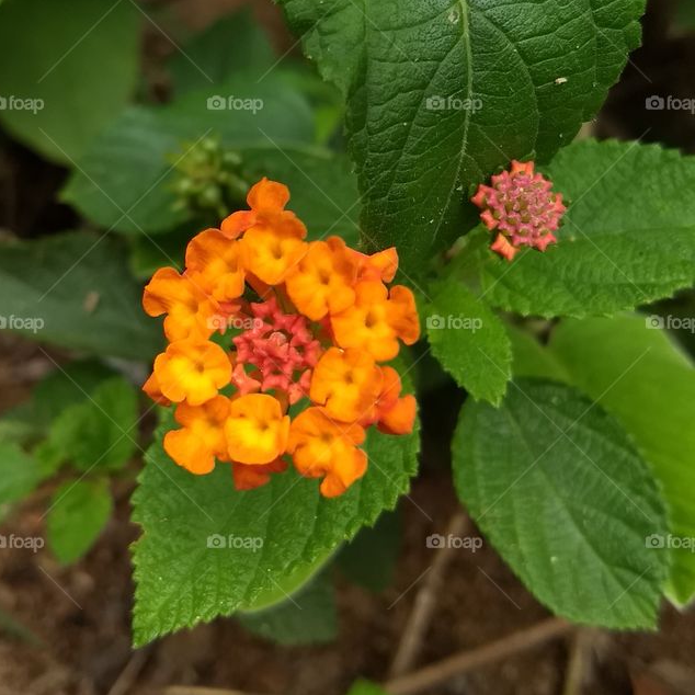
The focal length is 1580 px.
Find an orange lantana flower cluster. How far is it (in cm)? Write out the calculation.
Pixel: (280, 349)
Opposite edges: (252, 186), (325, 494)
Span in the image = √((325 - 252)² + (494 - 186)²) = 317 px
Actual span ≈ 3.6 cm
Depth = focal length × actual span / span in the image = 1580 × 3.6 / 317 = 17.9 cm
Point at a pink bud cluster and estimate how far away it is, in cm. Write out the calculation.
Pixel: (520, 209)
Opposite edges: (512, 163), (530, 248)
Span in the image = √((530 - 512)² + (248 - 163)²) = 87 px
Actual span ≈ 1.0 cm
Depth = focal length × actual span / span in the image = 1580 × 1.0 / 87 = 18.2 cm
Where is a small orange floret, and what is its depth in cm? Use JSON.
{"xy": [198, 434], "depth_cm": 17.9}
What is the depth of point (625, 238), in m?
0.204
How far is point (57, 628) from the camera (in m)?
0.267
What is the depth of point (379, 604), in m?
0.267
